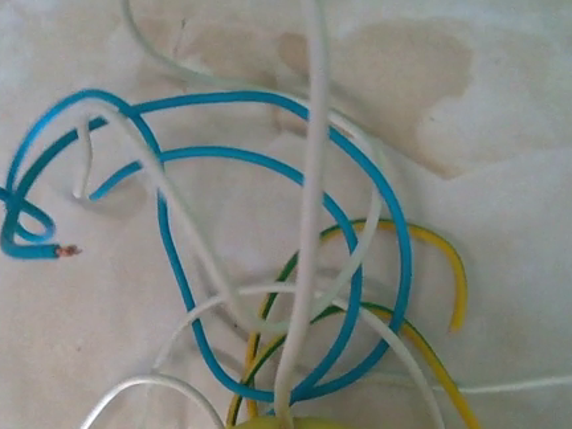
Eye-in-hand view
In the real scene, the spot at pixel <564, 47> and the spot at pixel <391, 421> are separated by 2.8 inches, point to point.
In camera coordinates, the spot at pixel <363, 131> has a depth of 4.0 inches.
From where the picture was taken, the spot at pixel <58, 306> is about 4.7 inches away.
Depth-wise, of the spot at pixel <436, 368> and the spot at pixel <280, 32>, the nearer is the spot at pixel <436, 368>.
